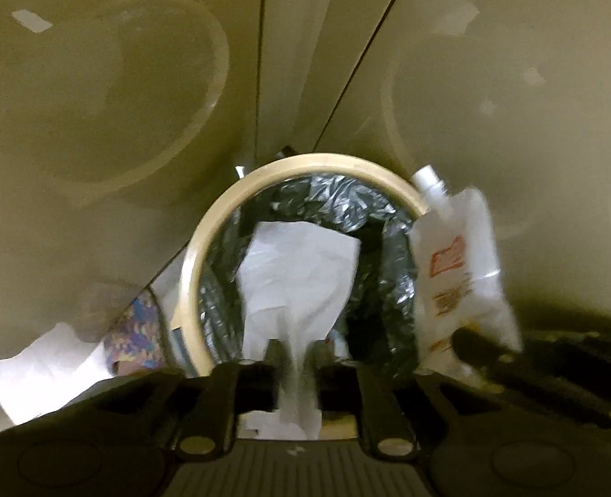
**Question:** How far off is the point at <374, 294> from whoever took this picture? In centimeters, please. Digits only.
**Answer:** 41.1

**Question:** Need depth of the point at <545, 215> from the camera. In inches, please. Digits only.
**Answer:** 8.9

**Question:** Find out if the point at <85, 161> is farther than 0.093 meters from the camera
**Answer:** yes

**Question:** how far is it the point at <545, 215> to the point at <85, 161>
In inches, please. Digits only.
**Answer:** 13.1

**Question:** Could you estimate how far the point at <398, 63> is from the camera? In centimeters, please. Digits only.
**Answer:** 22.2

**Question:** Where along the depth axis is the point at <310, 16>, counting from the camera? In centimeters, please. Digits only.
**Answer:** 21.2

